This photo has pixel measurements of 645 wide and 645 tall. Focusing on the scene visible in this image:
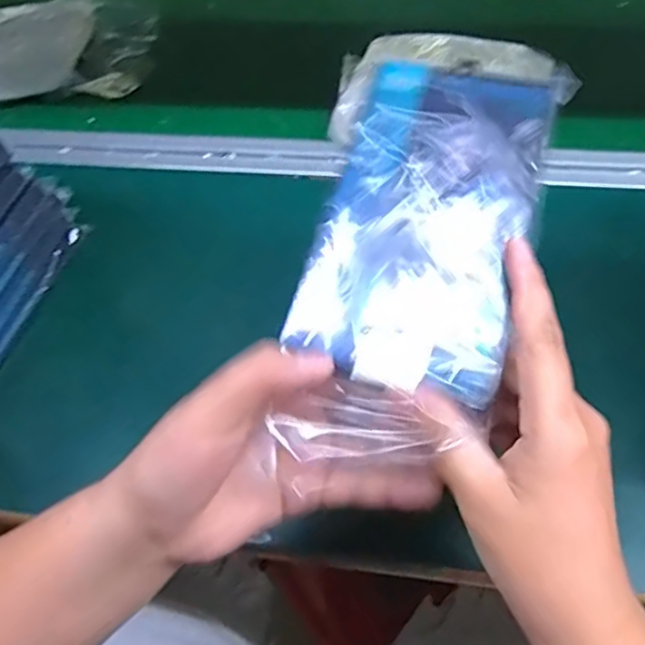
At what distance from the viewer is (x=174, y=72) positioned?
662mm

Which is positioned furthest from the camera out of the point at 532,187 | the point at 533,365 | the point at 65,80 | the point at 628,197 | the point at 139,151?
the point at 65,80

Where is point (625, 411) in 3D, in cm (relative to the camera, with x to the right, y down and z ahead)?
(19.0, 5.5, 37.6)

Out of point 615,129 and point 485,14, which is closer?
point 615,129

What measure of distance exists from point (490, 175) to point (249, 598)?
16.98 inches

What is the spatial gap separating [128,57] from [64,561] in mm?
563

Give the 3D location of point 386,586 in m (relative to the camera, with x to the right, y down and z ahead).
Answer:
(0.094, 0.365, 0.904)

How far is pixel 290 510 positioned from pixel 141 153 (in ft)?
1.333

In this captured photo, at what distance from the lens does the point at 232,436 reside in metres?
0.271

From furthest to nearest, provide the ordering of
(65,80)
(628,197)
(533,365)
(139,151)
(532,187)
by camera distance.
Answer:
(65,80), (139,151), (628,197), (532,187), (533,365)

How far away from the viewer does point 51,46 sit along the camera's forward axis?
68.1 cm

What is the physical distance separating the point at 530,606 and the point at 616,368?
0.683ft

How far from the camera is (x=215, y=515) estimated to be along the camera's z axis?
0.940 feet

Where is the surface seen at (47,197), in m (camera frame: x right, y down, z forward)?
(-0.201, -0.096, 0.499)

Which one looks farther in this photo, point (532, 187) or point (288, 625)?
point (288, 625)

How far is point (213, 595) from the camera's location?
1.840ft

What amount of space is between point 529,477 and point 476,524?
0.030 m

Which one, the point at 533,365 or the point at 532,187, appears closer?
the point at 533,365

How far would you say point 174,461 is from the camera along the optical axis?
0.873 feet

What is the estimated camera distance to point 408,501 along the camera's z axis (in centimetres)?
28.5

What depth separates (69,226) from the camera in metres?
0.522

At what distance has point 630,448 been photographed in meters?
0.364

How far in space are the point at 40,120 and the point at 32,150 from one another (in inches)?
1.81
